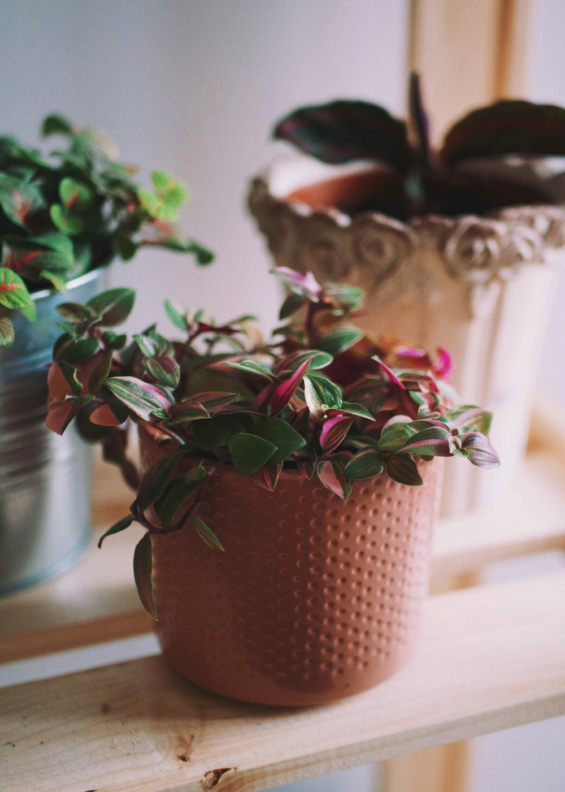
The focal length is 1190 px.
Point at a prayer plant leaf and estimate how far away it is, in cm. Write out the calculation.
Pixel: (347, 132)
Endpoints: (276, 124), (407, 142)
Apparent size = sqrt((407 - 276)**2 + (142 - 124)**2) = 132 px
Actual size ~ 7.6 cm
Distance = focal length * actual size / apparent size = 1190 * 7.6 / 132 = 68.5 cm
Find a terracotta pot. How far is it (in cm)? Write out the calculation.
Pixel: (294, 585)
Endpoints: (157, 623), (430, 549)
Apparent size = sqrt((430 - 157)**2 + (623 - 549)**2) = 283 px
Actual size ~ 12.0 cm
Distance = focal length * actual size / apparent size = 1190 * 12.0 / 283 = 50.5 cm
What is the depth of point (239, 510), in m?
0.489
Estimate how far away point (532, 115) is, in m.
0.644
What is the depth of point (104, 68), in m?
0.827
